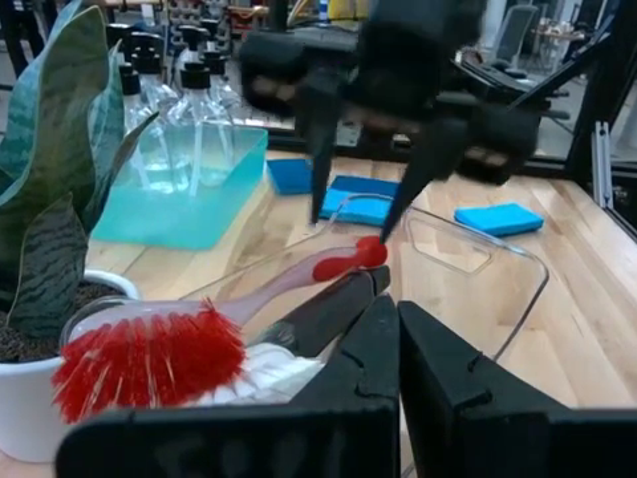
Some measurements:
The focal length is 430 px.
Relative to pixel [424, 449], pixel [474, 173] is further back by 208 millimeters.
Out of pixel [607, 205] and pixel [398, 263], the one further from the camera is pixel [607, 205].
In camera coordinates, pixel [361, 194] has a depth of 610 millimeters.
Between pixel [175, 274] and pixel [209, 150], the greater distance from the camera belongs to pixel [209, 150].
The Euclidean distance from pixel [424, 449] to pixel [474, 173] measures 240 millimeters.
